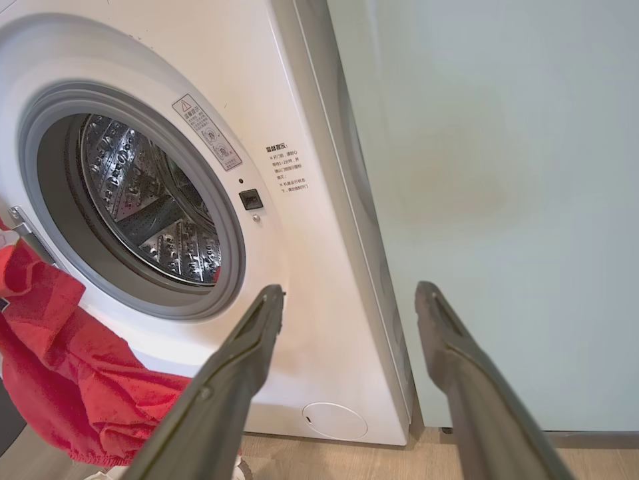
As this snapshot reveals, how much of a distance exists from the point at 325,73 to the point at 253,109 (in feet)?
0.23

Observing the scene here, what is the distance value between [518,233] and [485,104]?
0.12 m

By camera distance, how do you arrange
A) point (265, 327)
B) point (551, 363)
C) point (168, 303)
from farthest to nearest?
1. point (168, 303)
2. point (551, 363)
3. point (265, 327)

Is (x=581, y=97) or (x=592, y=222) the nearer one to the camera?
(x=581, y=97)

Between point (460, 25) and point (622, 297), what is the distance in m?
0.29

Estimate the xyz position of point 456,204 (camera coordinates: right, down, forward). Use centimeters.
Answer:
(12.4, -3.2, 28.0)

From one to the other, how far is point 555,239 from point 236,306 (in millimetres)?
387

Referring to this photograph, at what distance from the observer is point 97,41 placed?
30.4cm

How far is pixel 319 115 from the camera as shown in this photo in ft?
0.91

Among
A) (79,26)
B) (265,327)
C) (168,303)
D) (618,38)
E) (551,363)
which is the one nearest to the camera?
(265,327)

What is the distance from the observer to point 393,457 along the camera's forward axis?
530 mm

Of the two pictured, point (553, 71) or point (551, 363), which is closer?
point (553, 71)

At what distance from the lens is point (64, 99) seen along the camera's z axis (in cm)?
35.8

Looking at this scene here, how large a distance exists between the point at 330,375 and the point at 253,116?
35.5cm

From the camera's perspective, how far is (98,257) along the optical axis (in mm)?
537

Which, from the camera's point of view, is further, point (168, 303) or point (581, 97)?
point (168, 303)

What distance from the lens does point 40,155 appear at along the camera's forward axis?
0.44m

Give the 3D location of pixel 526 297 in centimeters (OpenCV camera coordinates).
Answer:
(21.1, 5.9, 31.1)

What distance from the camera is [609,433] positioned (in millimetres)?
455

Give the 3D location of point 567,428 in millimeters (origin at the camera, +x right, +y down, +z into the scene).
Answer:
(336, 256, 399)

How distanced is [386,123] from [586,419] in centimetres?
45.9

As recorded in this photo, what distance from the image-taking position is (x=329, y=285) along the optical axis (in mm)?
369

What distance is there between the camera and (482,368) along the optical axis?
0.07 meters
